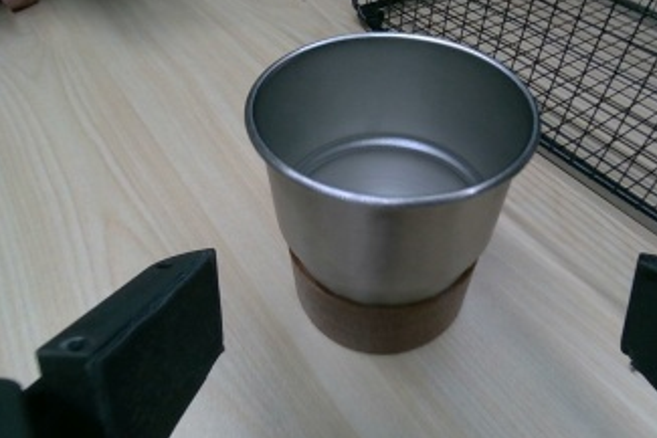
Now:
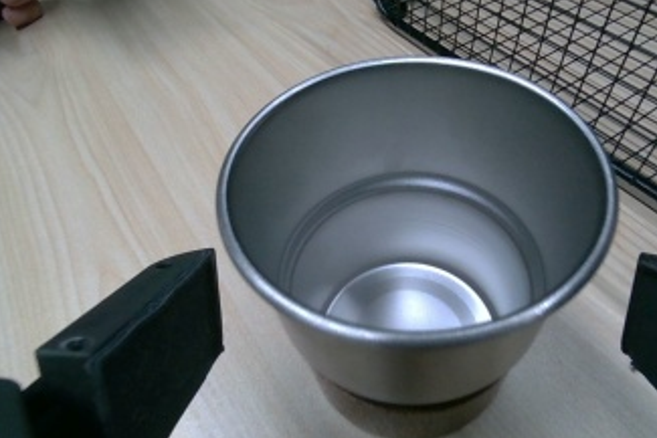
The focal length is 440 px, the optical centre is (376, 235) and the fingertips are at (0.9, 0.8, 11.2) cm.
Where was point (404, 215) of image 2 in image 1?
[383, 171]
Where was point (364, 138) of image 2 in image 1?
[354, 98]
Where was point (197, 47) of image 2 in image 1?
[190, 38]
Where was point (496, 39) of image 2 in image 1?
[460, 41]
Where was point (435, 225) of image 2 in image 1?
[403, 179]
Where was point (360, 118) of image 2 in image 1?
[351, 80]
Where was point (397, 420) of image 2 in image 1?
[373, 322]
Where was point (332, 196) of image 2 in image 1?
[325, 147]
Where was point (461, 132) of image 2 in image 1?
[430, 96]
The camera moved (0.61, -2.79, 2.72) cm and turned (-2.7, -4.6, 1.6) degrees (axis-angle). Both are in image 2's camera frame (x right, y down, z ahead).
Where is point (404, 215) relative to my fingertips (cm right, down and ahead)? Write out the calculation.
Same point in image 1: (383, 171)
Lens distortion: small
With the camera's turn undone = (383, 171) rotated by (2.7, 4.6, -1.6) degrees = (417, 149)
Shift in y = 149 - 215 = -66 px
Pixels from centre = 149 - 235 = -86 px
Depth = (focal length × move down - pixels from centre × move ahead) / shift = (440 × (-2.79) - (-86) × 2.72) / (-66) = (-1227.6 - (-233.92)) / (-66) = -993.68 / (-66) = 15.1 cm
Right of the camera = (x - centre x) × depth / focal length = (404 - 376) × 15.1 / 440 = 1.0 cm
Down from the camera = (y - centre y) × depth / focal length = (215 - 235) × 15.1 / 440 = -0.7 cm
Offset = (right, down, depth) - fingertips = (1.0, -0.7, 15.1) - (0.9, 0.8, 11.2) = (0.1, -1.5, 3.9) cm
Is that point where the fingertips would close? no
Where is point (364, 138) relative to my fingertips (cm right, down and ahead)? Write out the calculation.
Same point in image 1: (354, 98)
Lens distortion: small
With the camera's turn undone = (354, 98) rotated by (2.7, 4.6, -1.6) degrees = (385, 75)
Shift in y = 75 - 138 = -63 px
Pixels from centre = 75 - 235 = -160 px
Depth = (focal length × move down - pixels from centre × move ahead) / shift = (440 × (-2.79) - (-160) × 2.72) / (-63) = (-1227.6 - (-435.2)) / (-63) = -792.4 / (-63) = 12.6 cm
Right of the camera = (x - centre x) × depth / focal length = (364 - 376) × 12.6 / 440 = -0.3 cm
Down from the camera = (y - centre y) × depth / focal length = (138 - 235) × 12.6 / 440 = -2.8 cm
Offset = (right, down, depth) - fingertips = (-0.3, -2.8, 12.6) - (0.9, 0.8, 11.2) = (-1.2, -3.6, 1.4) cm
Is that point where the fingertips would close? no
